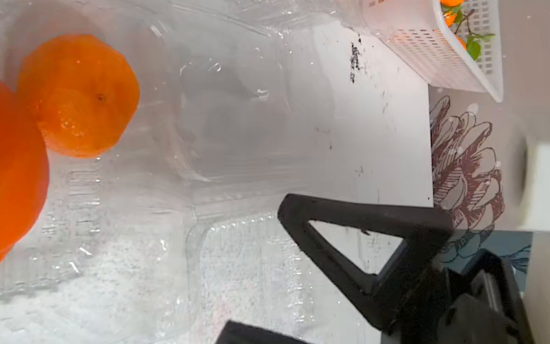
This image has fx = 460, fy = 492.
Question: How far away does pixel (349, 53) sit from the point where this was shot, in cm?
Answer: 55.2 centimeters.

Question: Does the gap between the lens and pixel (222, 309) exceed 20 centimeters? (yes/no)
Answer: Yes.

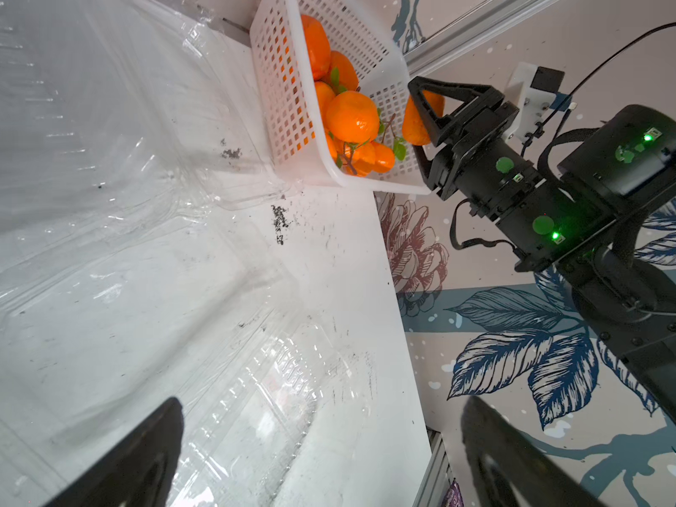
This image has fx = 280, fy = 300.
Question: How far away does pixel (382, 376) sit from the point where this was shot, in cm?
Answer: 49.7 centimeters.

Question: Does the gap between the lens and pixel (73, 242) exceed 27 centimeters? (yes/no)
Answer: No.

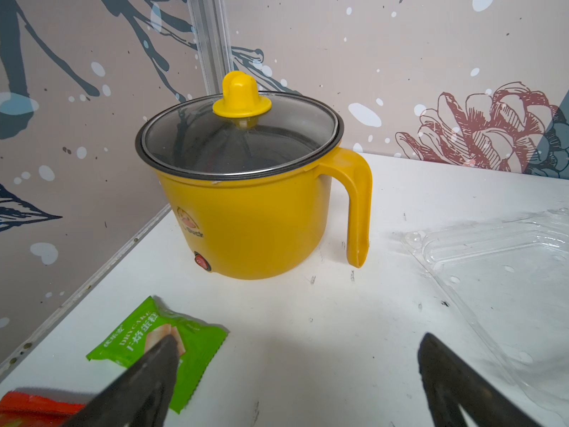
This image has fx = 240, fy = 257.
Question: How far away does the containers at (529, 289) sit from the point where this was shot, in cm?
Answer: 21.6 centimeters.

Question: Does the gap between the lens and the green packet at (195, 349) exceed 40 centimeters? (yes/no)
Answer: No.

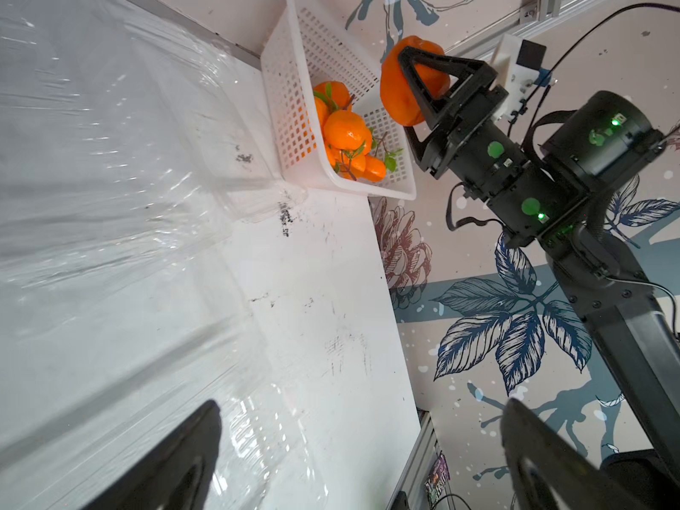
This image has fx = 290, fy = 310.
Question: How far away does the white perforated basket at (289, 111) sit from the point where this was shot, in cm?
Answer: 39.8 centimeters.

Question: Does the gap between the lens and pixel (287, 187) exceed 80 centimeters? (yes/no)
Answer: No.

